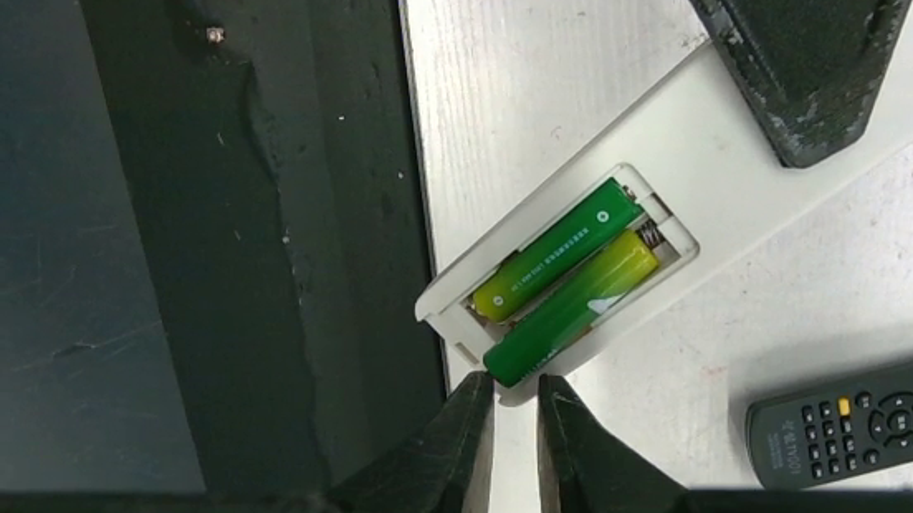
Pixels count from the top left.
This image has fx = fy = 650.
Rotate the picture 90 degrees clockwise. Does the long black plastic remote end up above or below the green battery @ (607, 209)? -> Below
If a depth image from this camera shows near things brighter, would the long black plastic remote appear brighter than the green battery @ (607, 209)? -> No
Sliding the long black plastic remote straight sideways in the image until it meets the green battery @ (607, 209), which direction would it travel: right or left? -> Left
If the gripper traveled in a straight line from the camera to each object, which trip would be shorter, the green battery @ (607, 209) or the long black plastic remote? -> The green battery
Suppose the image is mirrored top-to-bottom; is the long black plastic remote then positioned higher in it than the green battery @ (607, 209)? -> Yes
